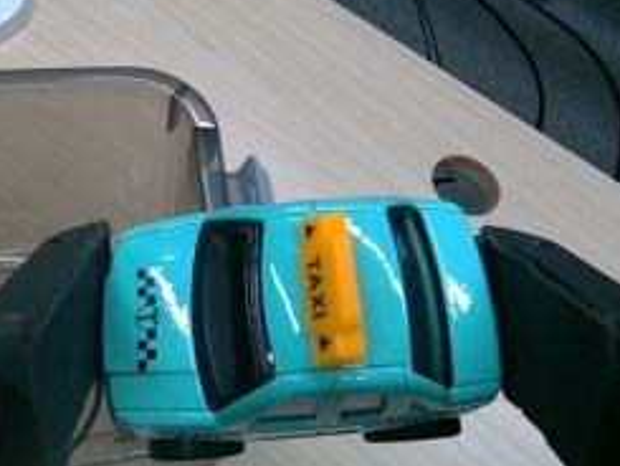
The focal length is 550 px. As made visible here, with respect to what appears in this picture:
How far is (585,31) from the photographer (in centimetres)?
156.1

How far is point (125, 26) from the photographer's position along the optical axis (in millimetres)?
402

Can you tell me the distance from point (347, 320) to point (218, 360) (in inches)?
0.77

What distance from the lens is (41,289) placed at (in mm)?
68

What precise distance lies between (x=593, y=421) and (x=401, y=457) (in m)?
0.259

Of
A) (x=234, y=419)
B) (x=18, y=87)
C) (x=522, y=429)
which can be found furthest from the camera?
(x=522, y=429)

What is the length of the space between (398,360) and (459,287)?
15 millimetres

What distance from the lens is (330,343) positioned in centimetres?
6.8

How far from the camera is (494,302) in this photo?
0.087m

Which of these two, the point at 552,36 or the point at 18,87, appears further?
the point at 552,36

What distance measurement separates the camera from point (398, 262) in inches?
3.02

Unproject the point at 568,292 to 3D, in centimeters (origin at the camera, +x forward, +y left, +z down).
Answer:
(7.5, -3.3, 0.8)

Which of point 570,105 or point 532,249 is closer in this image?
point 532,249

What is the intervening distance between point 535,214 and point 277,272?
1.211 ft

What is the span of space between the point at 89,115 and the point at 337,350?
0.201 m

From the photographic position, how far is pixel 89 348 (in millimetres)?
76

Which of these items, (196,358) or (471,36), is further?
(471,36)

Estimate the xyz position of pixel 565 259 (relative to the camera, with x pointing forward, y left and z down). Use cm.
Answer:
(8.3, -3.6, 0.4)

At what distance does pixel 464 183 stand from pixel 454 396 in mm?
353

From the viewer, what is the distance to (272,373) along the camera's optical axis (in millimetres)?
70

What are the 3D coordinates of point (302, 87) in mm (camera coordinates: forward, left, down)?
(411, 7, -109)

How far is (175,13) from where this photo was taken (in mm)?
420

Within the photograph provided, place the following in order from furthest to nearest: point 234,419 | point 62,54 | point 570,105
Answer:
point 570,105 > point 62,54 > point 234,419
